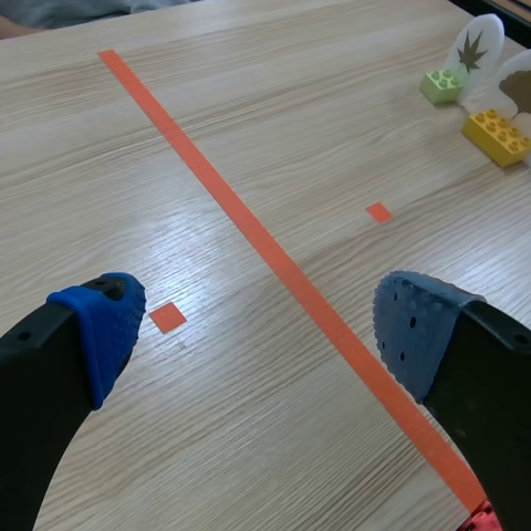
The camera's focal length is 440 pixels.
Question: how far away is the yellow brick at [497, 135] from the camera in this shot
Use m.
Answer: Approx. 0.424 metres.

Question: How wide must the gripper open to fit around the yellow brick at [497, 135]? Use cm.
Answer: Approx. 4.3 centimetres.

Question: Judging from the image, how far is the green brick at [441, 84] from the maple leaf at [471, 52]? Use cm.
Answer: Approx. 3.8 centimetres.

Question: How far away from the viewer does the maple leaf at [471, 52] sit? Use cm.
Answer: Approx. 43.8 centimetres.

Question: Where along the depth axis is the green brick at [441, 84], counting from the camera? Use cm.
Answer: Approx. 45.4 centimetres.

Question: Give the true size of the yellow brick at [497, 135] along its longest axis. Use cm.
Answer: Approx. 6.7 centimetres.

